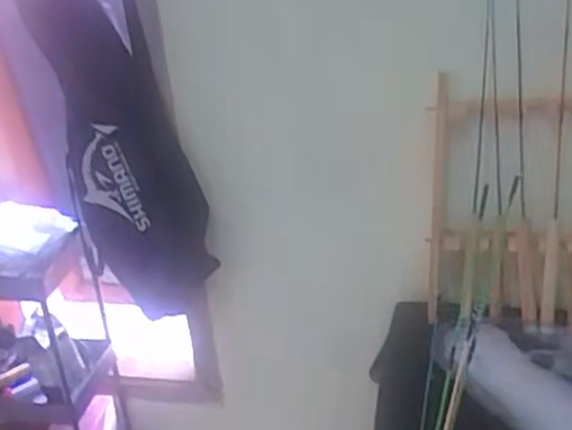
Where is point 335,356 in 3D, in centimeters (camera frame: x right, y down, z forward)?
(8.7, 24.9, 135.1)

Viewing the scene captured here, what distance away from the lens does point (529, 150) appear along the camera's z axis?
3.836ft

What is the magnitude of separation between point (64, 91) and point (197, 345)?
57.8cm

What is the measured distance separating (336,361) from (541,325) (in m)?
0.388

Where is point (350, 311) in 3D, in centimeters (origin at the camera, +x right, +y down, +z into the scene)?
(10.9, 16.4, 130.8)

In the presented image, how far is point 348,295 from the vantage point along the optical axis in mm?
1298

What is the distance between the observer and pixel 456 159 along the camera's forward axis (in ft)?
4.000

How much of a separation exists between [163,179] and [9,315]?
0.509m

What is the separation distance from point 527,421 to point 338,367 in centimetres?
42.7

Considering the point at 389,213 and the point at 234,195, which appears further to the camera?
the point at 234,195

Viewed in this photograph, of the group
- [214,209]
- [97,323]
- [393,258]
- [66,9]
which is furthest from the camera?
[97,323]

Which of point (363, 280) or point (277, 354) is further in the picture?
point (277, 354)

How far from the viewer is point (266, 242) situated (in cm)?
132.2

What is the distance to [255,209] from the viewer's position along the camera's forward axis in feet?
4.313

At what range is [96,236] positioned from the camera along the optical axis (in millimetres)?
1162

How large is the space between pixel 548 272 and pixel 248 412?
64.9 centimetres

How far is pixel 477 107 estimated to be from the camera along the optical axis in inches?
43.34

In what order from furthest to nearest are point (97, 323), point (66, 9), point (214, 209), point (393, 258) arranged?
1. point (97, 323)
2. point (214, 209)
3. point (393, 258)
4. point (66, 9)

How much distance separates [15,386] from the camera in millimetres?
1303

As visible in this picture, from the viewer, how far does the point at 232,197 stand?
1319 mm

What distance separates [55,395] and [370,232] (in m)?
0.591

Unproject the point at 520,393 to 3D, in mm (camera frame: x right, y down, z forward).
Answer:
(312, 237, 1026)

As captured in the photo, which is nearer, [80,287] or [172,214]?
[172,214]
